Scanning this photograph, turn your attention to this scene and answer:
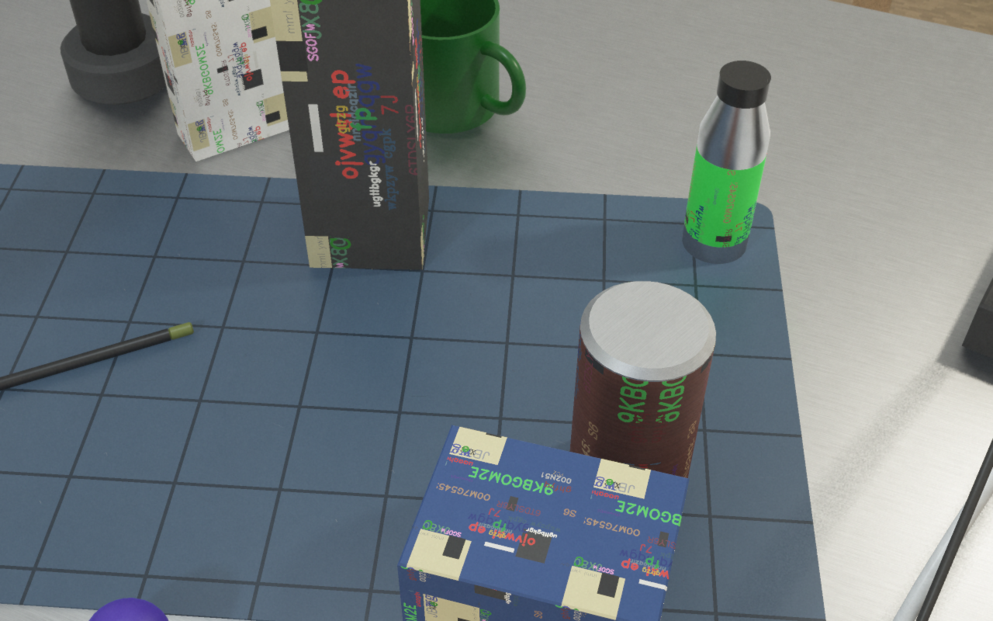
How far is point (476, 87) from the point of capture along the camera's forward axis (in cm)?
86.3

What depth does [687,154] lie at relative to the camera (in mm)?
868

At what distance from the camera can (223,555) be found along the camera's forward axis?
0.634 m

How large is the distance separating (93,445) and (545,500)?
1.113 feet

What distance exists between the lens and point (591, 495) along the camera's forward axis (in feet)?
1.485

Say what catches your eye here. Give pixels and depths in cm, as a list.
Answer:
- mug [465, 65]: 84.4 cm

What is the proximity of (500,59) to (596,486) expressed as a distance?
0.450 metres

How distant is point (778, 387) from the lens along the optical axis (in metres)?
0.715

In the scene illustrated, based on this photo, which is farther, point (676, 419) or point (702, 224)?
point (702, 224)

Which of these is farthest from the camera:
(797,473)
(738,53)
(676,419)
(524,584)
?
(738,53)

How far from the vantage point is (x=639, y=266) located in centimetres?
78.6

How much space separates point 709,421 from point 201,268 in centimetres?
34.0

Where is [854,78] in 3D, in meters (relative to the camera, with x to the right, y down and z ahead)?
(0.278, -0.180, 0.934)

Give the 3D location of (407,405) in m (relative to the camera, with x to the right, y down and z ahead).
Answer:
(-0.052, 0.056, 0.705)

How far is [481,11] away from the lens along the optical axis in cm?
88.5

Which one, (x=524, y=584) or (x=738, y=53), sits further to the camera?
(x=738, y=53)

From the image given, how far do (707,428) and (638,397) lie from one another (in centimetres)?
13.4

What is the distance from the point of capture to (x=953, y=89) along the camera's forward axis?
0.924 m
